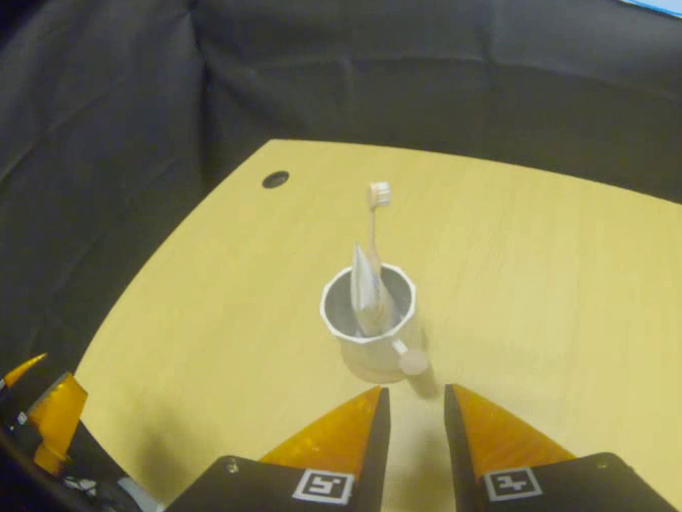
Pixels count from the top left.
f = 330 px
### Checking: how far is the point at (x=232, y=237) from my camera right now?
54.2 centimeters

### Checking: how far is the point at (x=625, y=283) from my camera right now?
30.0 centimeters

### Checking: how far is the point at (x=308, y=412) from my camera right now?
30.4 centimeters

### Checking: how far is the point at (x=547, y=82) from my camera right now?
41.3 centimeters

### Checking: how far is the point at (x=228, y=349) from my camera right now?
38.9 centimeters

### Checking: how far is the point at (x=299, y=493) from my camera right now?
6.5 centimeters

